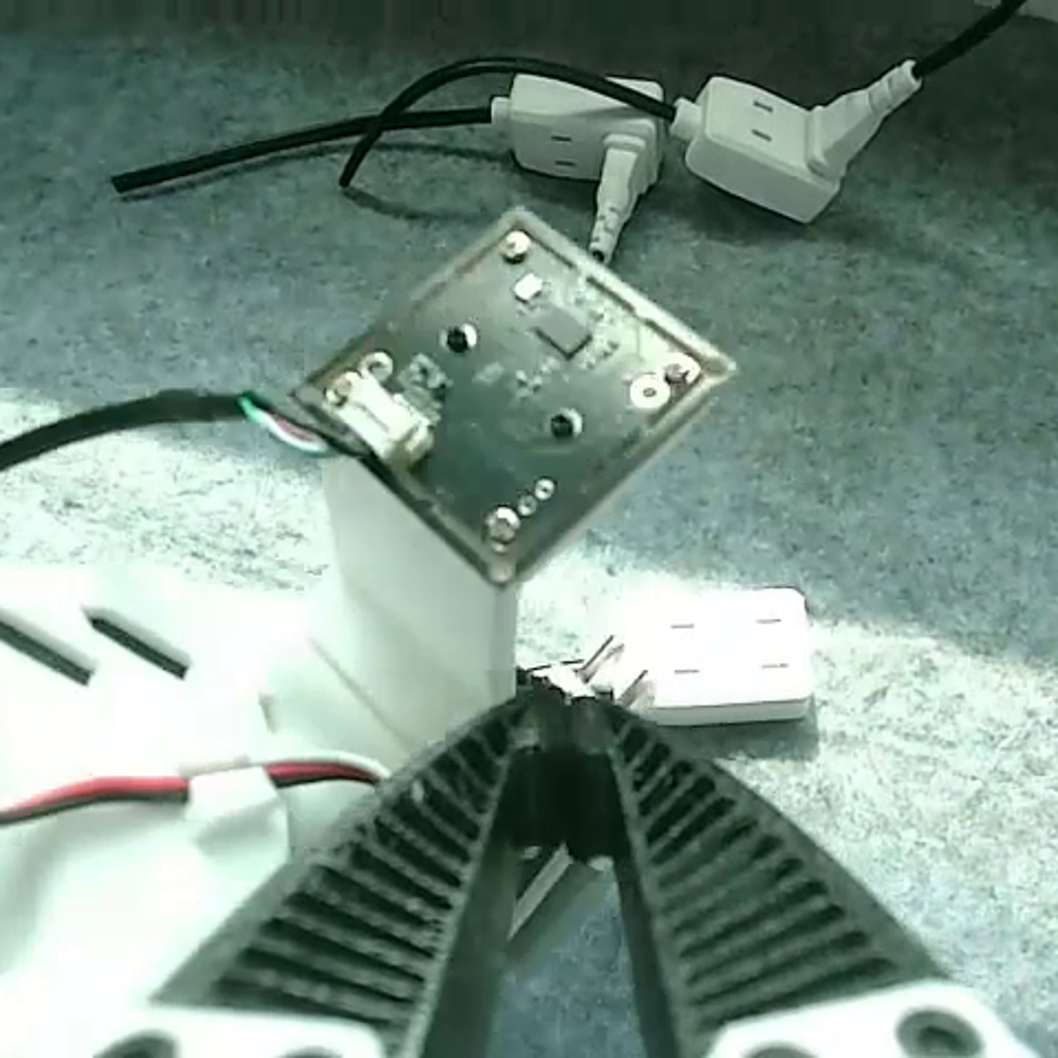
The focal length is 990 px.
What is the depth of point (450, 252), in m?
0.324
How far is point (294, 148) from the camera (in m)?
0.342
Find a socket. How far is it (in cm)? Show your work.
Position in the image: (728, 657)
Edge pixels: (589, 656), (810, 656)
Apparent size = 810 − 589 = 221 px
Real size ≈ 5.6 cm
Distance = focal length × real size / apparent size = 990 × 5.6 / 221 = 25.1 cm
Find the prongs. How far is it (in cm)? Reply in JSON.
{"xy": [587, 666], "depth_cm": 25.6}
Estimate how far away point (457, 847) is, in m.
0.097
